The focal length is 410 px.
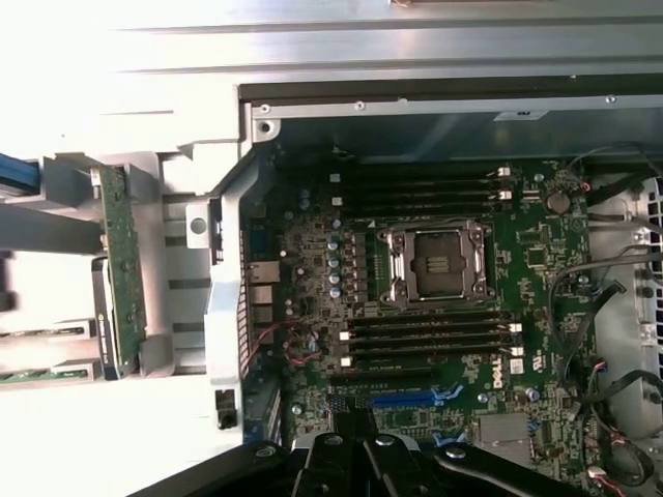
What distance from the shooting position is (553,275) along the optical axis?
1.189 ft

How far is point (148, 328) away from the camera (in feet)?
1.207

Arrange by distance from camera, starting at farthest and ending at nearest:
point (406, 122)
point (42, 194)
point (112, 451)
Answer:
1. point (112, 451)
2. point (42, 194)
3. point (406, 122)

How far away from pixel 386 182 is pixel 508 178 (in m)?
0.106

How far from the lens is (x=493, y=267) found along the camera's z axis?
0.366 meters

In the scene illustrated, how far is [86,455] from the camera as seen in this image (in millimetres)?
367

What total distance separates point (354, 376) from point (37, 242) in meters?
0.266

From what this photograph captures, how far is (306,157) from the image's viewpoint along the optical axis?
329mm

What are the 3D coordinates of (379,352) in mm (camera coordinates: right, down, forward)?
(43, 87, 357)

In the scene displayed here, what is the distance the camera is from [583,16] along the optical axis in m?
0.395

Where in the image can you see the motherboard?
[534, 255]

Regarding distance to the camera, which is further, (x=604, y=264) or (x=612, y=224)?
(x=612, y=224)

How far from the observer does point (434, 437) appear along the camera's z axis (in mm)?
358

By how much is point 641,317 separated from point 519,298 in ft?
0.416

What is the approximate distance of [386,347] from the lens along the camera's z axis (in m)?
0.359

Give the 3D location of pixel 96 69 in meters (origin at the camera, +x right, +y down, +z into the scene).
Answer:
(-0.223, -0.175, 0.384)

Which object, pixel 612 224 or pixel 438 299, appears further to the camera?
pixel 612 224

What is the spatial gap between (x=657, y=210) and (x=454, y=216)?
0.624 feet

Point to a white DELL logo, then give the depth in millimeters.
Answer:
[497, 373], 363 millimeters
